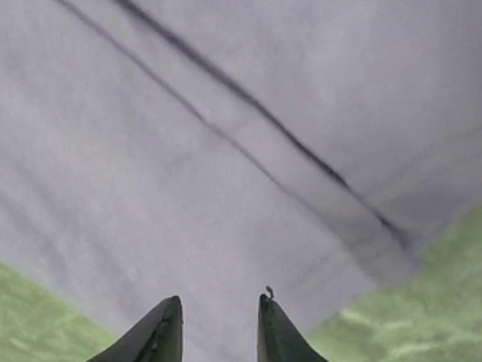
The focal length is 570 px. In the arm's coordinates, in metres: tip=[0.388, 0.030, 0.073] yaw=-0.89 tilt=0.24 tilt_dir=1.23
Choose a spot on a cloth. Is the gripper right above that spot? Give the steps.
Cloth: pixel (205, 101)
Going straight down, the gripper lands at: (246, 187)
Error right in the picture ≈ -0.012 m
Error up in the picture ≈ 0.031 m
Picture right, in the arm's axes = (cos(yaw), sin(yaw)) = (cos(-0.89), sin(-0.89)) = (0.629, -0.777)
Picture up, in the arm's axes = (-sin(yaw), cos(yaw)) = (0.777, 0.629)
Move = error right * picture right + error up * picture up = -0.012 * (0.629, -0.777) + 0.031 * (0.777, 0.629) = (0.017, 0.029) m
Goal = tip + move = (0.388, 0.030) + (0.017, 0.029) = (0.405, 0.059) m
Distance to move = sqrt(0.017^2 + 0.029^2) = 0.034 m
Lined up (within 0.02 m)? 0.034 >= 0.02, so no
